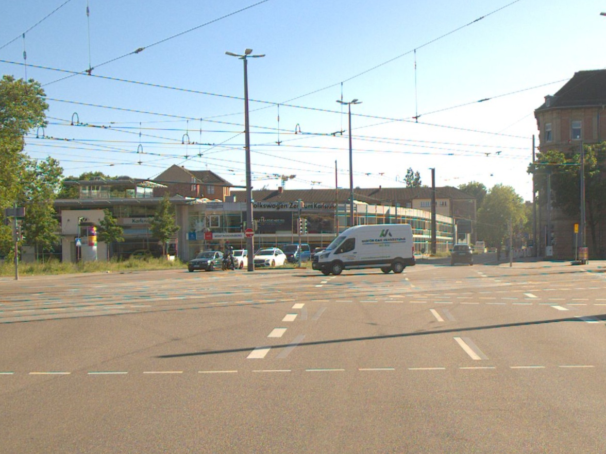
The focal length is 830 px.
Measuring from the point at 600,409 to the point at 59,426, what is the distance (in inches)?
200

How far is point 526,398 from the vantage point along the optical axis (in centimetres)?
857

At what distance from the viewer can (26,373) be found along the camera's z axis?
35.5 feet

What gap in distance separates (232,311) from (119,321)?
3.17 metres

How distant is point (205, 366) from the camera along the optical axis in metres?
11.4

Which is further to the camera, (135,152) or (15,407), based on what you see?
(135,152)

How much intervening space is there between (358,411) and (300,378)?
2.34 meters

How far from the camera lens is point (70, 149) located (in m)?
33.6

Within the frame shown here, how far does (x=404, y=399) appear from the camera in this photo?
28.5ft

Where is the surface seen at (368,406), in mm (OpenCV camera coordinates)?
(654, 1716, 8275)

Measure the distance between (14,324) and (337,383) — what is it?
32.4ft

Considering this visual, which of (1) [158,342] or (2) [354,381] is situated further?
(1) [158,342]

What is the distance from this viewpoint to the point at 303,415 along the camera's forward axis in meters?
7.83

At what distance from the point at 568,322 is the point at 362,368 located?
306 inches

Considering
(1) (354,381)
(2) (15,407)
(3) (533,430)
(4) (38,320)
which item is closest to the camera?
(3) (533,430)

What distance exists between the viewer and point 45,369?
11096 millimetres

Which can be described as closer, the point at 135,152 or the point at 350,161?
the point at 135,152

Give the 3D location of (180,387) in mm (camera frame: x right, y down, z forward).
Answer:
(-1390, 1745, 9573)

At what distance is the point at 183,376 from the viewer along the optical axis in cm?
1034

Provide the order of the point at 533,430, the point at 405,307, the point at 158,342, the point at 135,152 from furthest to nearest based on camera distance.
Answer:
the point at 135,152 > the point at 405,307 > the point at 158,342 > the point at 533,430

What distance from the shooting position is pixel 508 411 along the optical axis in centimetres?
791

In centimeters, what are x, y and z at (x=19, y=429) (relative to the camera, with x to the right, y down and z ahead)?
(-245, 167, 739)

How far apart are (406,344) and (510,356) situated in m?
2.01
